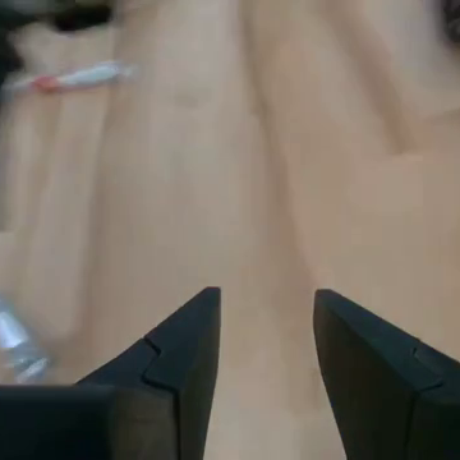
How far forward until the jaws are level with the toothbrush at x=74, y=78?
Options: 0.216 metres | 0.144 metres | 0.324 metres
0.324 metres
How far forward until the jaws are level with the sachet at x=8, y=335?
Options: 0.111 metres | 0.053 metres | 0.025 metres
0.111 metres
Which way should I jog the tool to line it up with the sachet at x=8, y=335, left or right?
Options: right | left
left
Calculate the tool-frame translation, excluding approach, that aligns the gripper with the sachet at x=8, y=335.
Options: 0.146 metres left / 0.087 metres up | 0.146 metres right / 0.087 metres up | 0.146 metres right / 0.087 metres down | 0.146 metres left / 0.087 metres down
0.146 metres left / 0.087 metres down
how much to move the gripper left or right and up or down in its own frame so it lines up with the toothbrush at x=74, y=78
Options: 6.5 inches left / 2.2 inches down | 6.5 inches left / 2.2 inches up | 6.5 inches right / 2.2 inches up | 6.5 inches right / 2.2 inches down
6.5 inches left / 2.2 inches up
